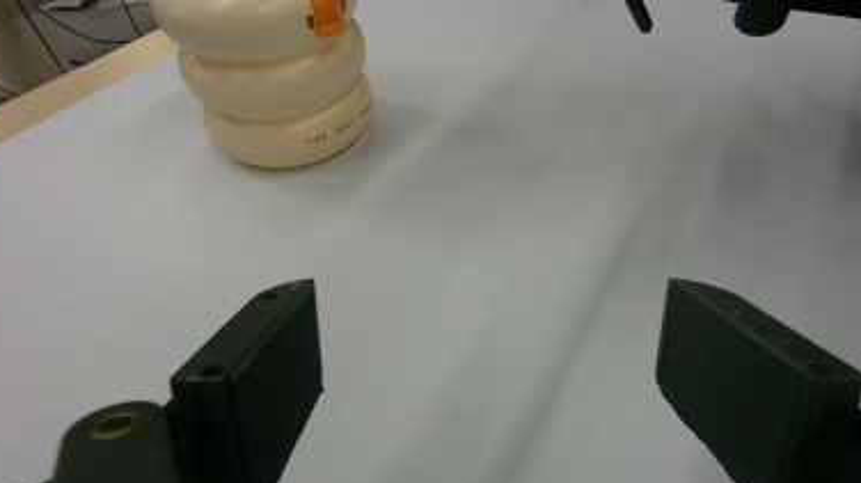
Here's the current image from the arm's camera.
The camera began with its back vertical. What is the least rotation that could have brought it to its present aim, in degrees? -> Around 46 degrees
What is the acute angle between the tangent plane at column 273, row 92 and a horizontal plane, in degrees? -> Around 88 degrees
